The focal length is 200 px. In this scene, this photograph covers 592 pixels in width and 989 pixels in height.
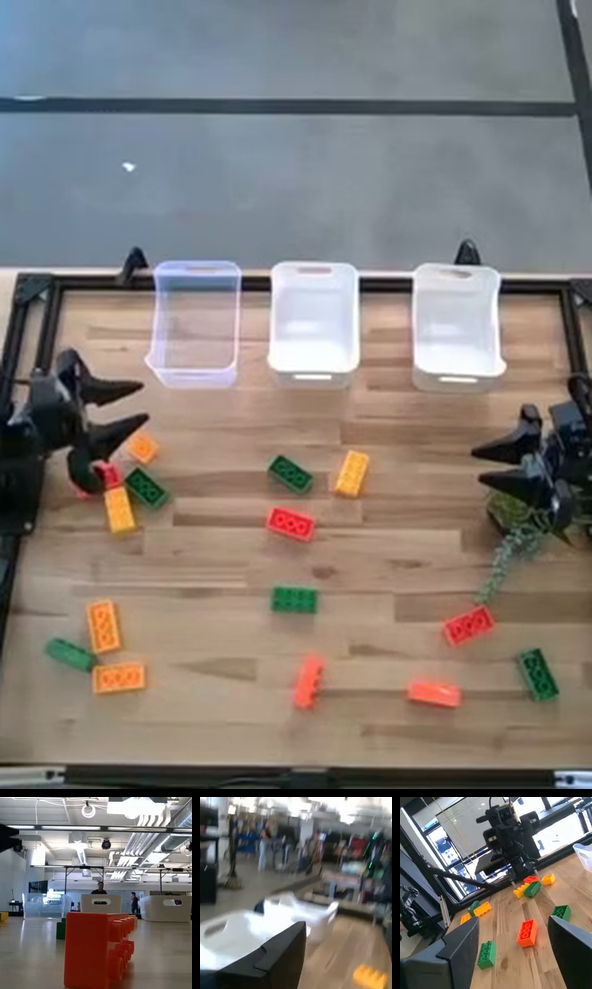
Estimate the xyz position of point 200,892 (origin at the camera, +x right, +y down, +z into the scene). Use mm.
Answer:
(-1452, -7, 3409)

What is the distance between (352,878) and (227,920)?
149.4 centimetres

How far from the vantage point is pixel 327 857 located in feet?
17.455

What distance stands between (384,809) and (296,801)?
7.219ft

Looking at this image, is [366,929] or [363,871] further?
[363,871]

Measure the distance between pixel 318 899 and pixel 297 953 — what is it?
83.3 cm

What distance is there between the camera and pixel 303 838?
17.570ft

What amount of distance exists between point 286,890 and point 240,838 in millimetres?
2075

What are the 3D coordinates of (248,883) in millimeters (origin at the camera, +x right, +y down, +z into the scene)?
(-985, -197, 4572)

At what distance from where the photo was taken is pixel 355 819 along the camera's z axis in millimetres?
4832

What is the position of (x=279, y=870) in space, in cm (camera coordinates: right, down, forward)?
(-43.1, -61.0, 569.8)

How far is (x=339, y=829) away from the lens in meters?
5.055

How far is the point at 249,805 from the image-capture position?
5288 mm

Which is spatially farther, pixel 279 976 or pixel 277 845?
pixel 277 845

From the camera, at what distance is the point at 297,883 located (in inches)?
187.85

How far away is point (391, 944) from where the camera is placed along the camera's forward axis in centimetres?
9.4

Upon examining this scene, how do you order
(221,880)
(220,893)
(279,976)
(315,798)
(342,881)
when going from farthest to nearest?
1. (315,798)
2. (221,880)
3. (220,893)
4. (342,881)
5. (279,976)

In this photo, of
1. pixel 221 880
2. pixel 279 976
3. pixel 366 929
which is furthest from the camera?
pixel 221 880

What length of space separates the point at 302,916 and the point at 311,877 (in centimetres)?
494.3

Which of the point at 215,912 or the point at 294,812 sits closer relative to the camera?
the point at 215,912

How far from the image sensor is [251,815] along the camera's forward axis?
17.562 ft

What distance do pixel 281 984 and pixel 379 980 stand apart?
36.7 centimetres

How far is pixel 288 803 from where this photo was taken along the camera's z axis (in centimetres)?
519.3
